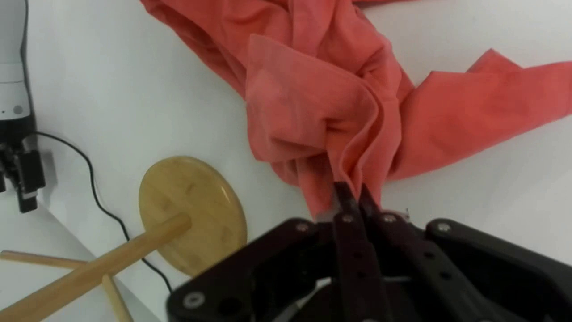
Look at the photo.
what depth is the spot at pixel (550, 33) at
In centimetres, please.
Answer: 22.4
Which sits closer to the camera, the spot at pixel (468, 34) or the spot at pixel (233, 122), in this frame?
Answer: spot at pixel (468, 34)
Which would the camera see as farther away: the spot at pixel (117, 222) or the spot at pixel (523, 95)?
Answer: spot at pixel (117, 222)
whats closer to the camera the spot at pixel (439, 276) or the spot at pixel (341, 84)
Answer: spot at pixel (439, 276)
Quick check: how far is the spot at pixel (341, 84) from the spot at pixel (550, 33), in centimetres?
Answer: 16.0
